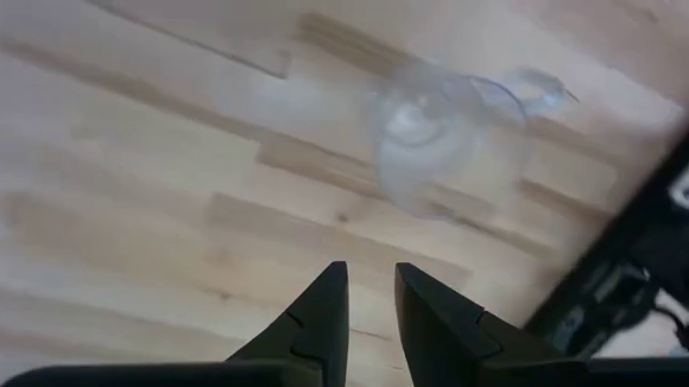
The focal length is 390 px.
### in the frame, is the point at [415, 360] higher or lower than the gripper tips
lower

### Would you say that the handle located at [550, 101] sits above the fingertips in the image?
yes

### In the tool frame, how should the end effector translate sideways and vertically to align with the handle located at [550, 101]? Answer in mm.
right by 127 millimeters and up by 35 millimeters

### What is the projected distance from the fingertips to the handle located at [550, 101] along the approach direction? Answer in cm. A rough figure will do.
approx. 17 centimeters

